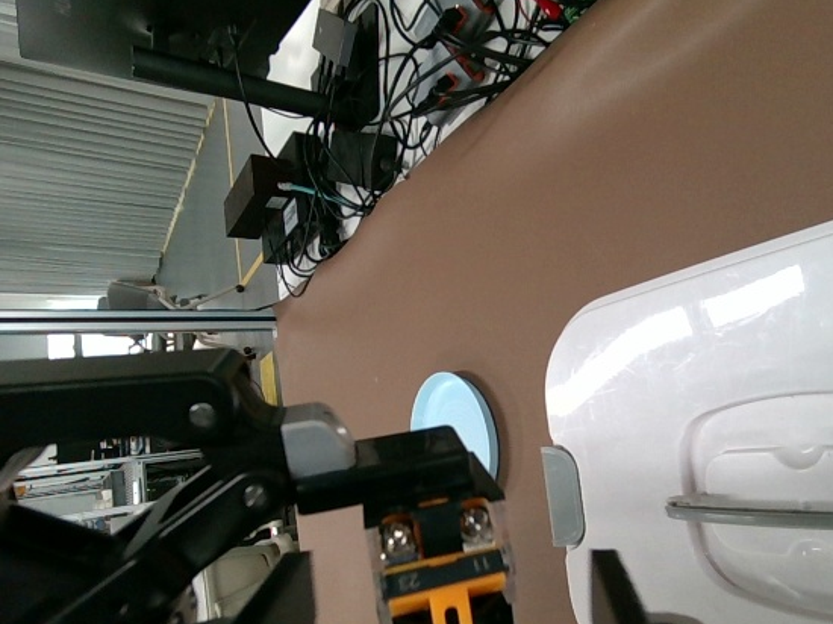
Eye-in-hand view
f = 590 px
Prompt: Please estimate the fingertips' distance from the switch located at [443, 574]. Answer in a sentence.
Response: The switch located at [443, 574] sits 2.7 cm from the gripper's fingertips.

